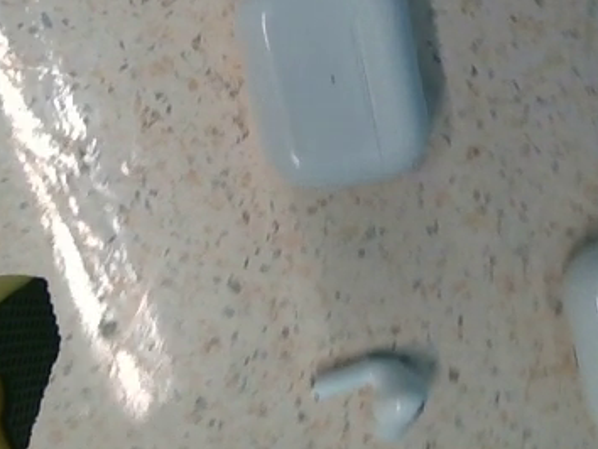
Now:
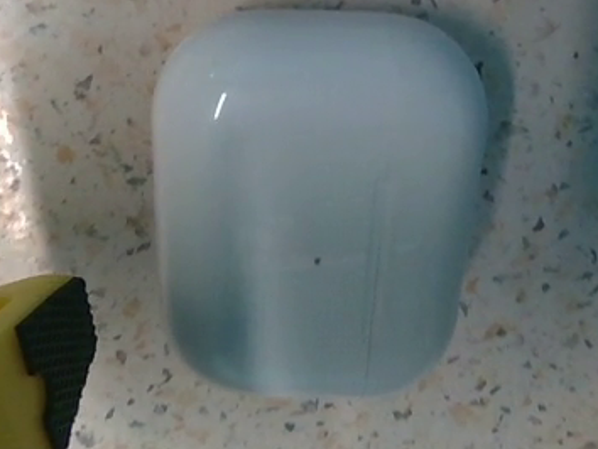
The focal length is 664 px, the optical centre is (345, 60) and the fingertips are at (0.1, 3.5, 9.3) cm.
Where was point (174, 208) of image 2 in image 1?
[255, 90]
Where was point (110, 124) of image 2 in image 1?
[214, 61]
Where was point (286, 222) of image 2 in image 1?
[311, 62]
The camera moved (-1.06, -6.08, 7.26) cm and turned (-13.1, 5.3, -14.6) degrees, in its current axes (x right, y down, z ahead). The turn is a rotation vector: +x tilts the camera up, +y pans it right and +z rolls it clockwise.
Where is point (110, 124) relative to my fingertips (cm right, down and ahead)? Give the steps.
Same point in image 1: (214, 61)
Lens distortion: small
Without the rotation = (214, 61) rotated by (13.1, -5.3, 14.6) degrees = (168, -137)
Disparity in y = -137 - 124 = -261 px
Pixels from centre = -137 - 60 = -197 px
Depth = (focal length × move down - pixels from centre × move ahead) / disparity = (664 × (-6.08) - (-197) × 7.26) / (-261) = (-4037.12 - (-1430.22)) / (-261) = -2606.9 / (-261) = 10.0 cm
Right of the camera = (x - centre x) × depth / focal length = (110 - 345) × 10.0 / 664 = -3.5 cm
Down from the camera = (y - centre y) × depth / focal length = (124 - 60) × 10.0 / 664 = 1.0 cm
Offset = (right, down, depth) - fingertips = (-3.5, 1.0, 10.0) - (0.1, 3.5, 9.3) = (-3.6, -2.5, 0.7) cm
Would closing now pinch that exact spot? no
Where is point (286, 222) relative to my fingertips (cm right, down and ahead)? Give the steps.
Same point in image 1: (311, 62)
Lens distortion: small
Without the rotation = (311, 62) rotated by (13.1, -5.3, 14.6) degrees = (268, -109)
Disparity in y = -109 - 222 = -331 px
Pixels from centre = -109 - 60 = -169 px
Depth = (focal length × move down - pixels from centre × move ahead) / disparity = (664 × (-6.08) - (-169) × 7.26) / (-331) = (-4037.12 - (-1226.94)) / (-331) = -2810.18 / (-331) = 8.5 cm
Right of the camera = (x - centre x) × depth / focal length = (286 - 345) × 8.5 / 664 = -0.8 cm
Down from the camera = (y - centre y) × depth / focal length = (222 - 60) × 8.5 / 664 = 2.1 cm
Offset = (right, down, depth) - fingertips = (-0.8, 2.1, 8.5) - (0.1, 3.5, 9.3) = (-0.9, -1.4, -0.8) cm
Would closing now pinch that exact spot? maybe
